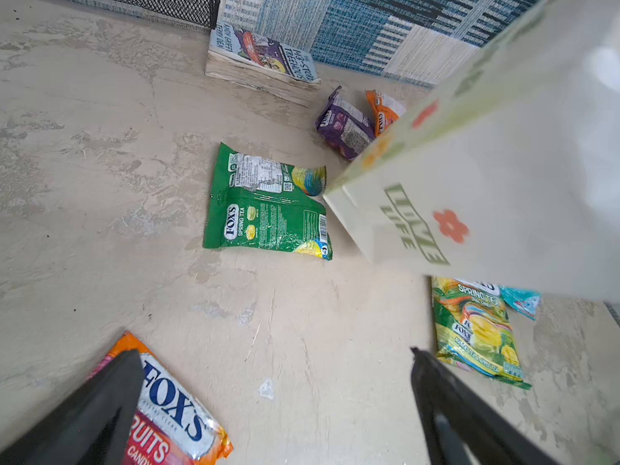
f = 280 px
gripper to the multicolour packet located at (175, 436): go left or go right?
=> left
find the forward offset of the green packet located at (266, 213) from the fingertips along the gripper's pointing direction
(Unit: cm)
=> 25.3 cm
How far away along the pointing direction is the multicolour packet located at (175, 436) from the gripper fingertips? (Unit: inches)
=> 2.3 in
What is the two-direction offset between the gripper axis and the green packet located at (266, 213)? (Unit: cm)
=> 0.6 cm left, 7.9 cm down
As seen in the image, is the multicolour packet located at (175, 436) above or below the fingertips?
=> below
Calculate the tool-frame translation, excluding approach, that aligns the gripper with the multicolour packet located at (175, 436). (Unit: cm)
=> 7.5 cm left, 15.9 cm down
